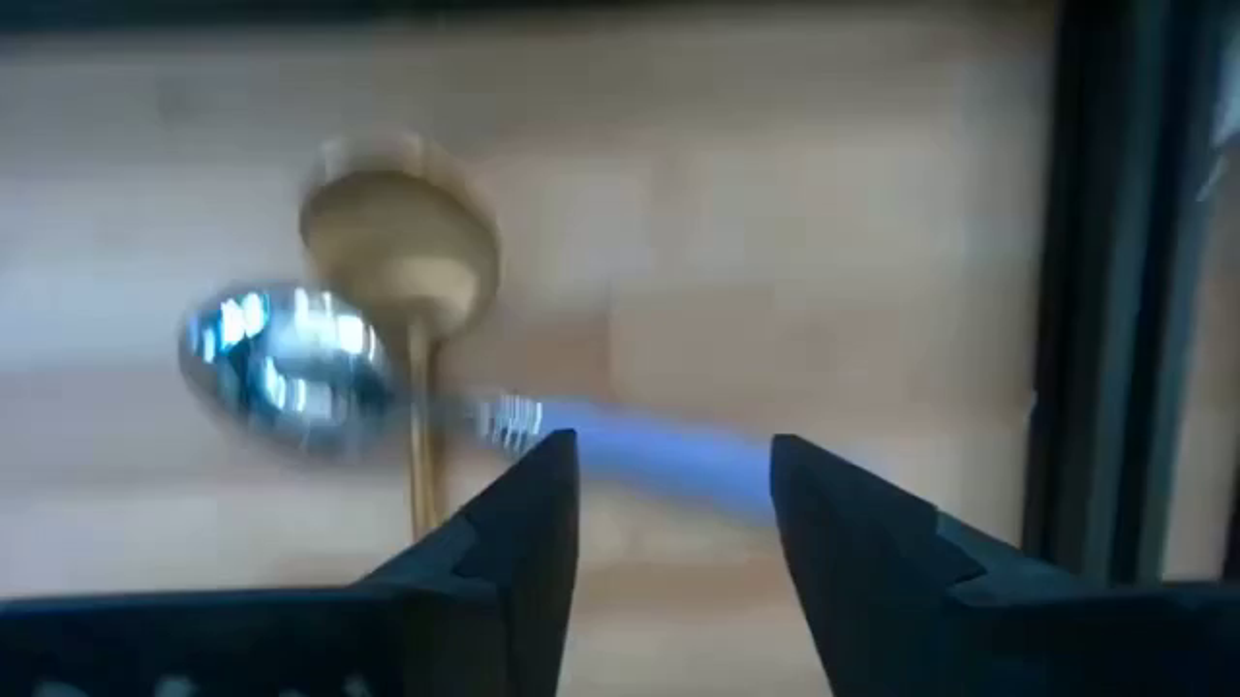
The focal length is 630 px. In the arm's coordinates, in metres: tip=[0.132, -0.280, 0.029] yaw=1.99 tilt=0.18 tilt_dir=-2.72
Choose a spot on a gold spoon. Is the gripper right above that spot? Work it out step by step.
Gold spoon: at (400, 252)
Spot straight below the gripper: (676, 396)
Offset right in the picture: about -0.059 m
Offset up in the picture: about 0.034 m
Picture right, in the arm's axes = (cos(yaw), sin(yaw)) = (cos(1.99), sin(1.99)) = (-0.407, 0.913)
Picture up, in the arm's axes = (-sin(yaw), cos(yaw)) = (-0.913, -0.407)
Move = offset right * picture right + offset up * picture up = -0.059 * (-0.407, 0.913) + 0.034 * (-0.913, -0.407) = (-0.007, -0.068) m
Goal = tip + move = (0.132, -0.280) + (-0.007, -0.068) = (0.125, -0.348) m
Distance to move = sqrt((-0.007)^2 + (-0.068)^2) = 0.068 m
Lined up (within 0.02 m)? 0.068 >= 0.02, so no
